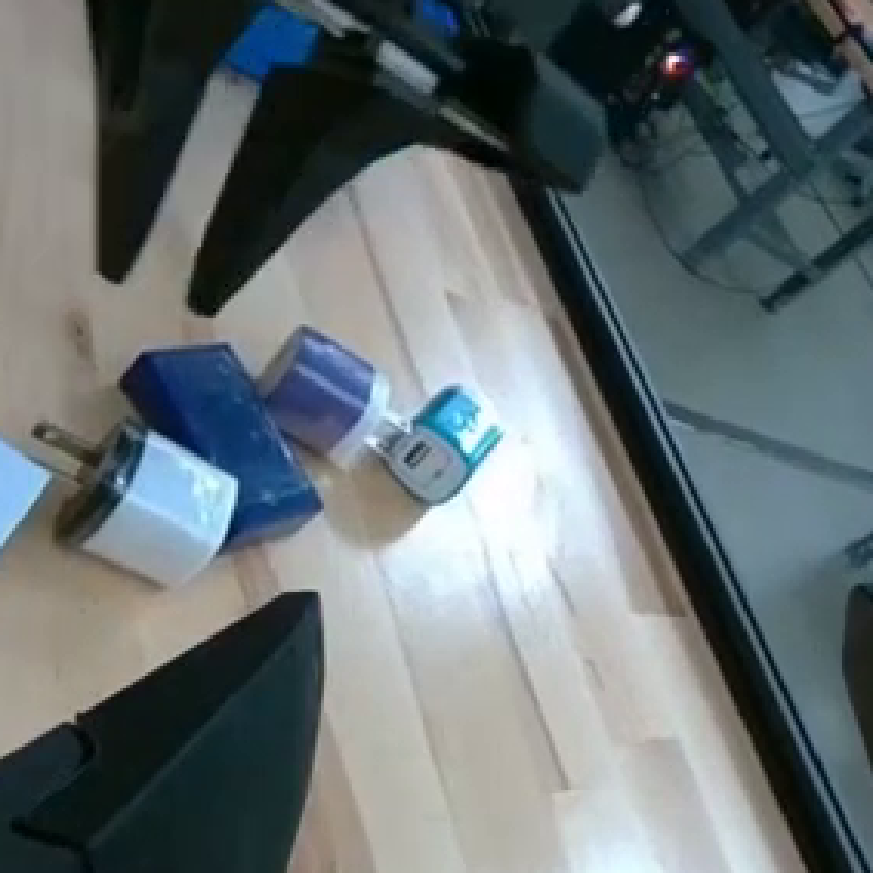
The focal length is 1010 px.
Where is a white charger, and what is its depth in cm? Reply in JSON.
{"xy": [146, 513], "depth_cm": 24.3}
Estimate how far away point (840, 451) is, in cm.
346.9
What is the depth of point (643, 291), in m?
3.020
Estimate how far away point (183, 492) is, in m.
0.254
